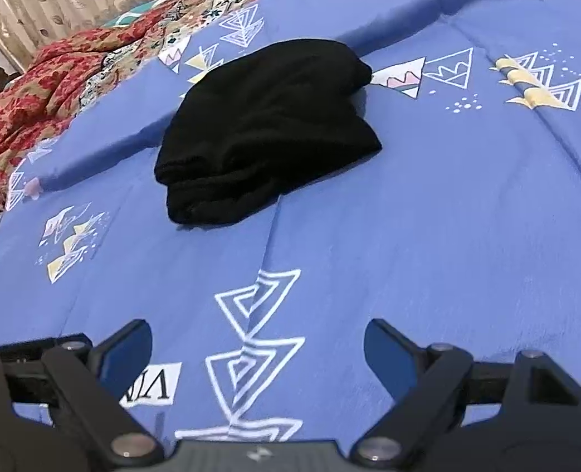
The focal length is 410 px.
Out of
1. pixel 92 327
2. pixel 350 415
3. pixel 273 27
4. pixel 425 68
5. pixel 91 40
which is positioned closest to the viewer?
pixel 350 415

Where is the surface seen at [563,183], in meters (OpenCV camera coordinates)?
(0.191, -0.035, 0.245)

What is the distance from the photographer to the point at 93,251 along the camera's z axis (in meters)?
0.483

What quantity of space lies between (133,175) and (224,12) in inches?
13.55

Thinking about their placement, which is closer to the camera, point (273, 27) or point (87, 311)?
point (87, 311)

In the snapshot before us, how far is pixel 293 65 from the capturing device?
0.397 meters

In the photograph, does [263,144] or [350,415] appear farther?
[263,144]

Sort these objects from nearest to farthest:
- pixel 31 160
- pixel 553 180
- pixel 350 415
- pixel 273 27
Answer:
pixel 350 415 < pixel 553 180 < pixel 273 27 < pixel 31 160

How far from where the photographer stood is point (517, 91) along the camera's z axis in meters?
0.340

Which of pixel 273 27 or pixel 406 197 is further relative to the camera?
pixel 273 27

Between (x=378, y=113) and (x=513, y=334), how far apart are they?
0.288m

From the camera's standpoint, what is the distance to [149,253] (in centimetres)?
42.7

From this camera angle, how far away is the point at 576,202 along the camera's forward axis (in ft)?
0.751

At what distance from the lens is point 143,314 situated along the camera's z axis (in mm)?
358

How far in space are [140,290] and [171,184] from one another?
0.115 metres

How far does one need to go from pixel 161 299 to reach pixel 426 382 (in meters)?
0.317

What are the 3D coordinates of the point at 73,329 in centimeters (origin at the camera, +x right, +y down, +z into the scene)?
(-22.4, 9.8, 38.6)

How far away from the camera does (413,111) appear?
396 millimetres

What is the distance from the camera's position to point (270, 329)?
11.09 inches

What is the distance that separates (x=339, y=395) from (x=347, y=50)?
34.7 cm

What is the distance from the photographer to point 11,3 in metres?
1.180

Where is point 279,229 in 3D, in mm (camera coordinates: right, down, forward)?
(-9, -5, 359)

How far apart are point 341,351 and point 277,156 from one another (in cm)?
20.2
